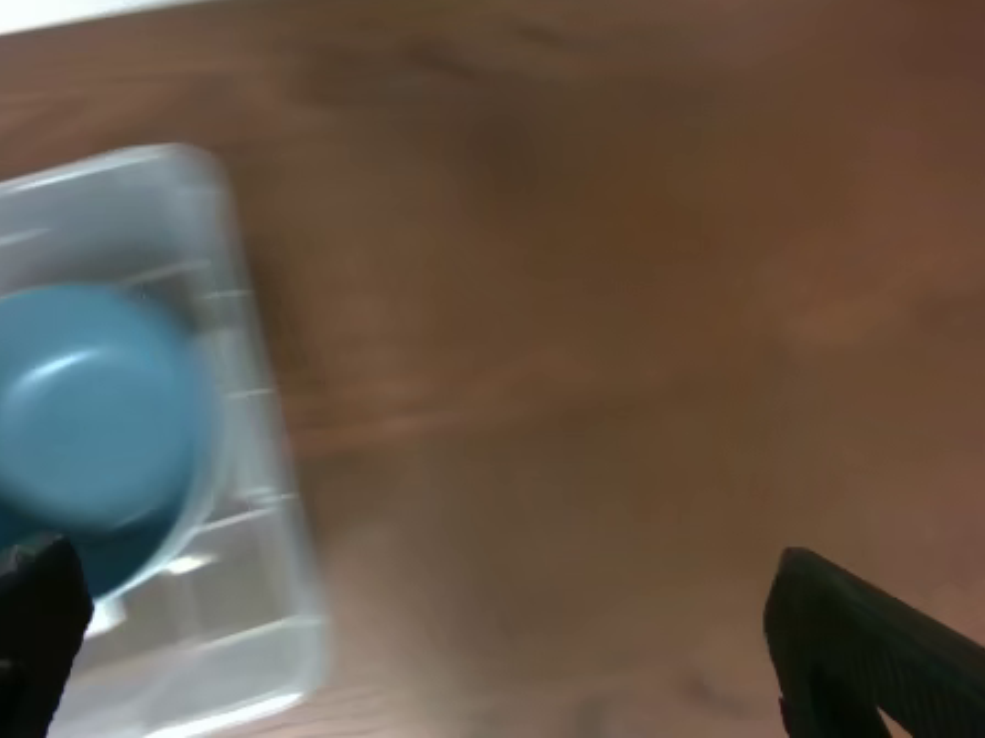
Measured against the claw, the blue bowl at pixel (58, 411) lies left.
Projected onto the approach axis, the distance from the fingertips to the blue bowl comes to three hundred one millimetres.
